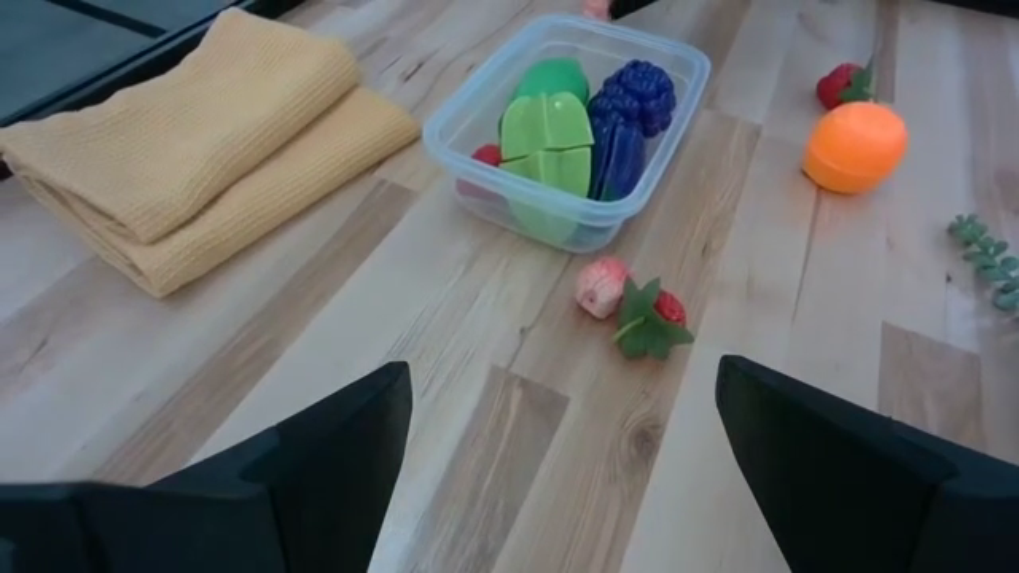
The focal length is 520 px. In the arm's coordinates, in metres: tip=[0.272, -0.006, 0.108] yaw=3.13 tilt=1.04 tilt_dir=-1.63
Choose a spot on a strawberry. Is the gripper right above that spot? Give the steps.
Strawberry: at (844, 86)
Where the gripper would land: (515, 533)
Offset right in the image ≈ 0.233 m
Offset up in the image ≈ 0.294 m
Image right, in the arm's axes = (cos(yaw), sin(yaw)) = (cos(3.13), sin(3.13)) = (-1.000, 0.012)
Image up, in the arm's axes = (-sin(yaw), cos(yaw)) = (-0.012, -1.000)
Move = offset right × image right + offset up × image up = 0.233 × (-1.000, 0.012) + 0.294 × (-0.012, -1.000) = (-0.237, -0.291) m
Target = tip + move = (0.272, -0.006) + (-0.237, -0.291) = (0.035, -0.297) m
Distance to move = √((-0.237)² + (-0.291)²) = 0.375 m
Lined up (within 0.02 m)? 0.375 ≥ 0.02, so no
